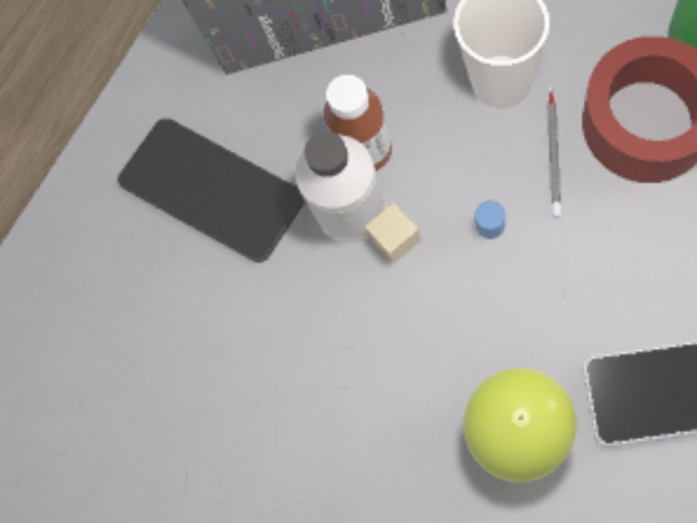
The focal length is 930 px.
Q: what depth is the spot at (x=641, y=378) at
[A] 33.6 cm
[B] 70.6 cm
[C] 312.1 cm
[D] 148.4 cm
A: [B]
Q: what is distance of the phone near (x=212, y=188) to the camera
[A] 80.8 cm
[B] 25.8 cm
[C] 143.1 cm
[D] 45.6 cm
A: [A]
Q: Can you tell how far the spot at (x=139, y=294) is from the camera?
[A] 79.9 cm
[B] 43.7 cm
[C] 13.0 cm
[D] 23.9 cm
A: [A]
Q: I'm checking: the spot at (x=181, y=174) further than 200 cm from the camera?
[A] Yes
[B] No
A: [B]
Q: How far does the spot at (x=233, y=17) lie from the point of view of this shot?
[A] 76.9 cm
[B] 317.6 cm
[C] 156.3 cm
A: [A]
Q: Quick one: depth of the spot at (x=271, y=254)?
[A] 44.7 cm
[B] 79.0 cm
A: [B]
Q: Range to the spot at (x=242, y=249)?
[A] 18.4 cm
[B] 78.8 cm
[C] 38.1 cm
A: [B]
